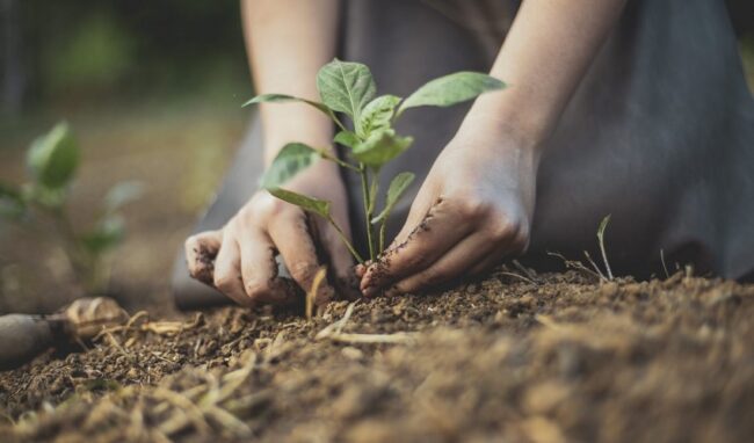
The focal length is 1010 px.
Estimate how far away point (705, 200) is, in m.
0.80
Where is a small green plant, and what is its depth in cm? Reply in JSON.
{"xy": [364, 138], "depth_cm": 65.3}
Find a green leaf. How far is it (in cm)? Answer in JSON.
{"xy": [451, 89], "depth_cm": 58.9}
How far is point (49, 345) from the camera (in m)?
0.79
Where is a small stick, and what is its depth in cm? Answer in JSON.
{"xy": [314, 290], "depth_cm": 69.7}
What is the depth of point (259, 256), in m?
0.72
